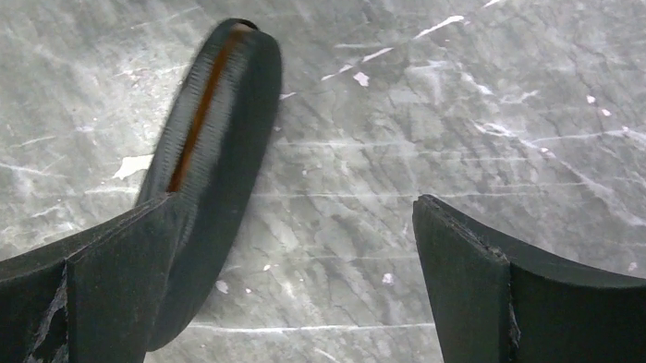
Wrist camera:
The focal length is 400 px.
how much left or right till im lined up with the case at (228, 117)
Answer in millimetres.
Left: 31 millimetres.

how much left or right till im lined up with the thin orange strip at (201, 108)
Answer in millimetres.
Left: 42 millimetres.

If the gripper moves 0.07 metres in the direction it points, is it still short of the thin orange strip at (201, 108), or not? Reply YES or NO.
NO.

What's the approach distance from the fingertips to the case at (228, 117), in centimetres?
4.4 centimetres.

